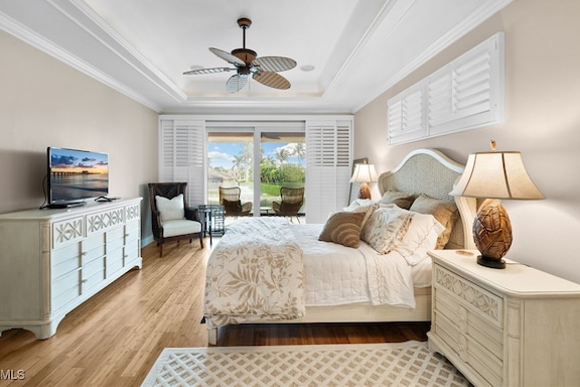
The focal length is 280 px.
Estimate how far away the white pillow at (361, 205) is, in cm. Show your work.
Edge pixels: (344, 207), (374, 208)
True span ≈ 37.4 cm
Span in the image = √((374 - 344)² + (208 - 207)²) = 30 px
Depth = focal length · true span / span in the image = 280 · 37.4 / 30 = 349.1 cm
